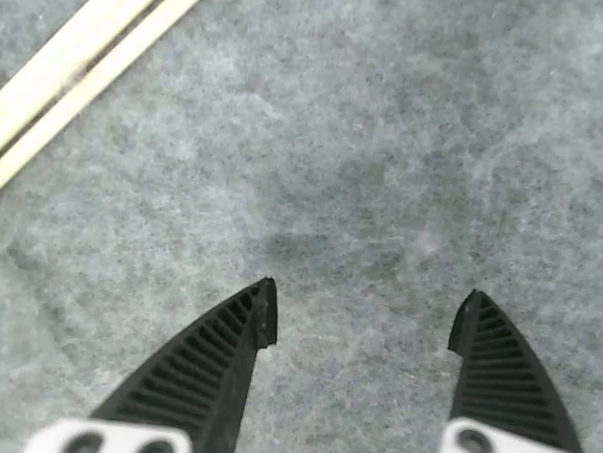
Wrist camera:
Estimate the distance from the camera to point (348, 368).
138 mm
What distance separates point (283, 285) from the camera?
135 mm
distance camera point (303, 203)
132 mm
For this image, determine the depth of point (212, 11).
128 mm
the depth at point (10, 159)?
132 mm
I'd like the distance from the camera to point (196, 195).
134 mm
From where this photo was taken, how far away is point (339, 326)?
136 mm
What is the direct line distance between point (283, 285) and point (196, 195)?
39 mm
